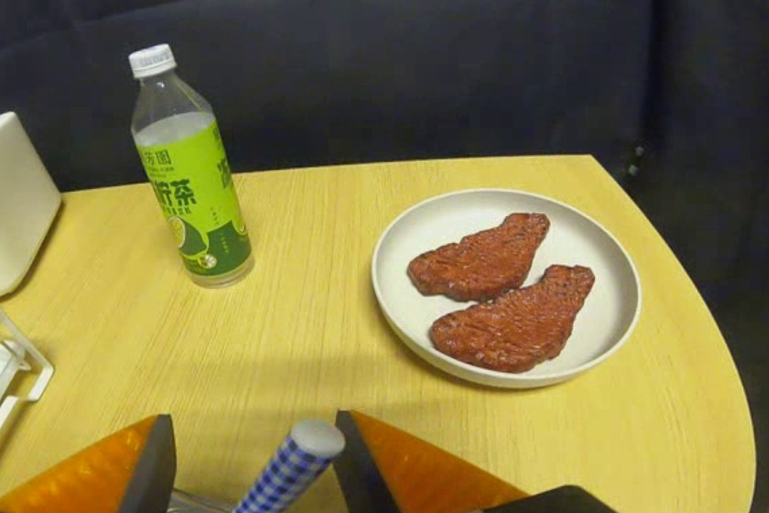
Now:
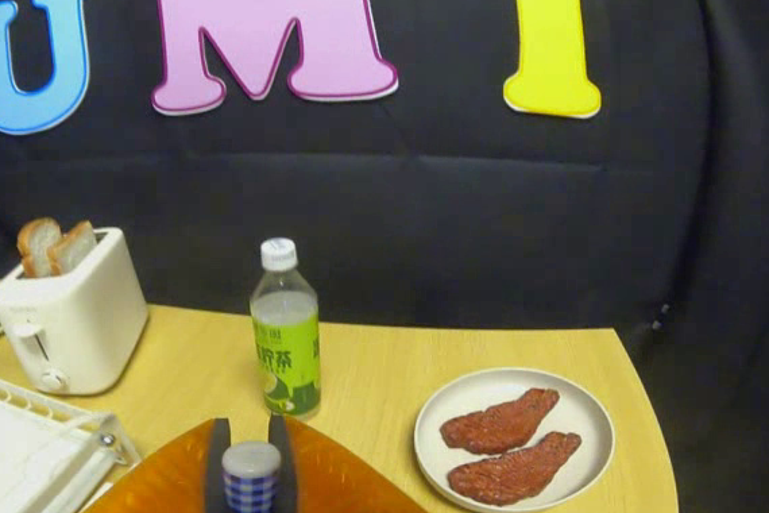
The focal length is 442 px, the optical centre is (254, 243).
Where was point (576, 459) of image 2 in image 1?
[595, 302]
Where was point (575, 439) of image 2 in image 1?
[586, 274]
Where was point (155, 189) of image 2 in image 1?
[47, 66]
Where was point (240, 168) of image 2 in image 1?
[133, 28]
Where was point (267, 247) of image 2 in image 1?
[137, 55]
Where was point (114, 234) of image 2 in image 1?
[5, 117]
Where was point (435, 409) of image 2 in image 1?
[394, 245]
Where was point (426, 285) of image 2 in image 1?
[365, 129]
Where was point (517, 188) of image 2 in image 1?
[449, 13]
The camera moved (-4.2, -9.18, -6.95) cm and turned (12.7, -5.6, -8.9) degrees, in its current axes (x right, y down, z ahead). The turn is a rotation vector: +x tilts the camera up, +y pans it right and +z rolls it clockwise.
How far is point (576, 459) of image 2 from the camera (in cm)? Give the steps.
In image 1: (595, 302)
Lens distortion: too large to triangulate
Depth ≈ 26.9 cm
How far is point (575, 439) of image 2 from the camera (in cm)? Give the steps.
In image 1: (586, 274)
Lens distortion: too large to triangulate
Depth ≈ 28.1 cm
